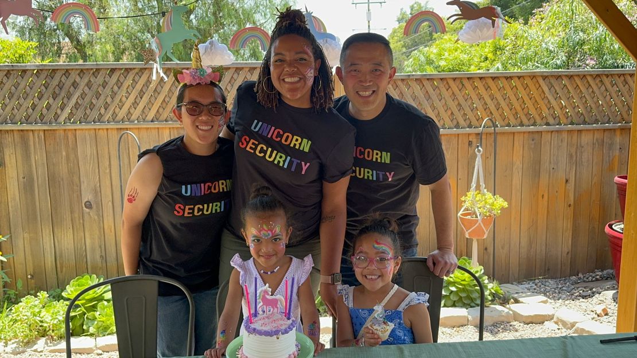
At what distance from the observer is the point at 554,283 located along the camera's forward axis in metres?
4.61

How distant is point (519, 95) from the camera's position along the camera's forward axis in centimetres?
444

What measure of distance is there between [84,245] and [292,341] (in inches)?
138

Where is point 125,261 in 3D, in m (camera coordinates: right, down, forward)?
(-0.80, 0.34, 2.08)

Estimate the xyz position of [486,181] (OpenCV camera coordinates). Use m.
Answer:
(1.48, 0.02, 4.39)

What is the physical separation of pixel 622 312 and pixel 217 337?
2217mm

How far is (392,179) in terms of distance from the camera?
82.2 inches

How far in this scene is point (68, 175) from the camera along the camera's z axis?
407 cm

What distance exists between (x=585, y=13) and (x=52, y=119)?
761 cm

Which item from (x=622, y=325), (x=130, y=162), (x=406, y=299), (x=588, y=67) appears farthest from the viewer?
(x=588, y=67)

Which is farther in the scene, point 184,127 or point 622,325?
point 622,325

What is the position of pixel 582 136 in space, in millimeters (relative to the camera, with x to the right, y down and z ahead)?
(2374, -379, 4488)

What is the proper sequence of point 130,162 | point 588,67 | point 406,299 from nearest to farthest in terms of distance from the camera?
point 406,299 < point 130,162 < point 588,67

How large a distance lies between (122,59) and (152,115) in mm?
6496

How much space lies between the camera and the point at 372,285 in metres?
1.80

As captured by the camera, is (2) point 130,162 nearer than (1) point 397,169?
No

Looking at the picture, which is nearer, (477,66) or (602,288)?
(602,288)

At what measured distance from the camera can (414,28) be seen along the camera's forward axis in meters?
2.51

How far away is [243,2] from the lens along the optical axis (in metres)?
9.23

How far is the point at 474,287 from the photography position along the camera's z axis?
399cm

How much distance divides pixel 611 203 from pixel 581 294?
36.9 inches

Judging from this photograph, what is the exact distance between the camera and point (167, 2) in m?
9.45

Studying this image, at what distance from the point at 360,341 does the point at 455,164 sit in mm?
2876
